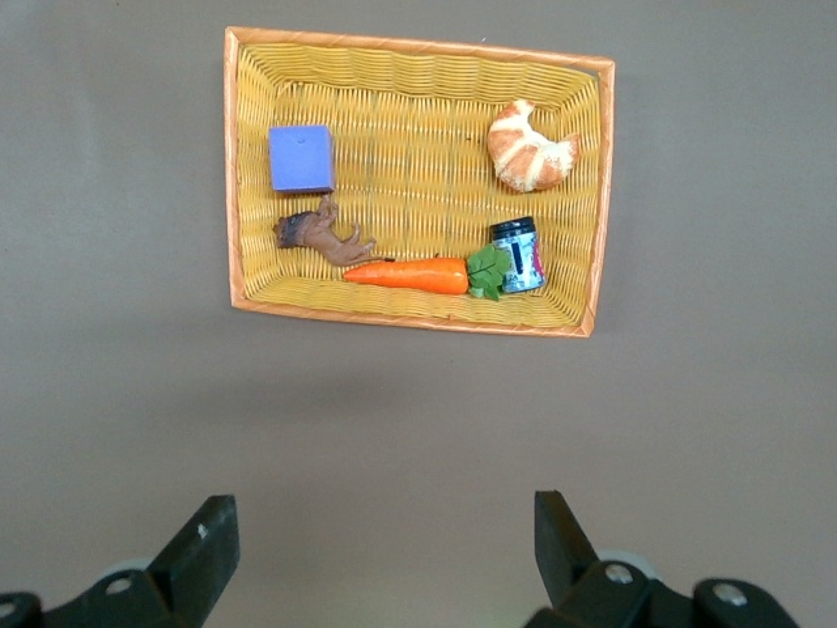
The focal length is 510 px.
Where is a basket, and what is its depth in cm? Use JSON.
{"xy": [408, 107], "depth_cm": 56.9}
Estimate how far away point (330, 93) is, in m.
0.564
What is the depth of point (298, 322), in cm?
60.4
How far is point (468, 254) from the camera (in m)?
0.594
